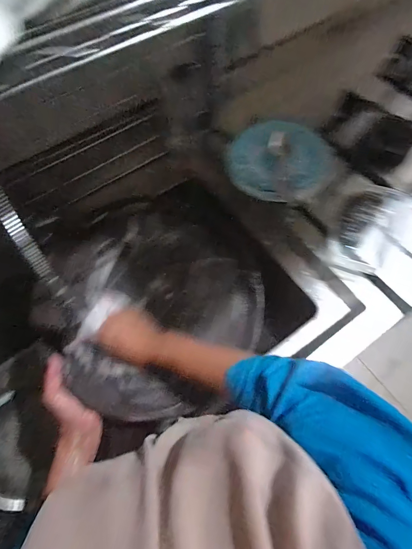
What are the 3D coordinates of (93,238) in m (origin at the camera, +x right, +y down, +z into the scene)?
(-0.187, -0.061, 0.533)

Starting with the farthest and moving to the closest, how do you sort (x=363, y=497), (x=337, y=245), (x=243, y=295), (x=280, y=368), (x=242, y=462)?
(x=337, y=245), (x=243, y=295), (x=280, y=368), (x=242, y=462), (x=363, y=497)

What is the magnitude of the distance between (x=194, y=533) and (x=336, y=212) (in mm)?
544

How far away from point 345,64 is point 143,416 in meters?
0.868

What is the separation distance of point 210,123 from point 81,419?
63.3 cm

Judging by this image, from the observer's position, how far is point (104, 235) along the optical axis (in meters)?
0.535

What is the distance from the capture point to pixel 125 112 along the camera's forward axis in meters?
0.616

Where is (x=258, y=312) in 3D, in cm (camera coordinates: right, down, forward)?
(8.2, 5.9, 50.1)

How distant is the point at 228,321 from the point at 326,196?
30.6cm

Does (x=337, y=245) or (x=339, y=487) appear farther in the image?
(x=337, y=245)

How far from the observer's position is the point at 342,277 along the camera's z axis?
0.594 meters

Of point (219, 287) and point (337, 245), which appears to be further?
point (337, 245)

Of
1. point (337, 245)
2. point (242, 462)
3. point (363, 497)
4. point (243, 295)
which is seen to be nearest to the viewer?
point (363, 497)

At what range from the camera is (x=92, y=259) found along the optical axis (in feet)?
1.746

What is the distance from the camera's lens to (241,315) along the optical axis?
509 mm

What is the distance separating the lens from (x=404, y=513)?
0.619 ft

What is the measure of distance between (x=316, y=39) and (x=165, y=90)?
370mm

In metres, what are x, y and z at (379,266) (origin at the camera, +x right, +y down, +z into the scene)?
(0.321, -0.016, 0.591)

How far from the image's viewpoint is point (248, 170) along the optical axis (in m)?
0.648

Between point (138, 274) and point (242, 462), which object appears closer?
point (242, 462)

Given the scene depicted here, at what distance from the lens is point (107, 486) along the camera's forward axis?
0.949 feet

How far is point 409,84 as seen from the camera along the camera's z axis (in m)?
0.791

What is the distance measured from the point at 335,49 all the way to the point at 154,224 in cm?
59.7
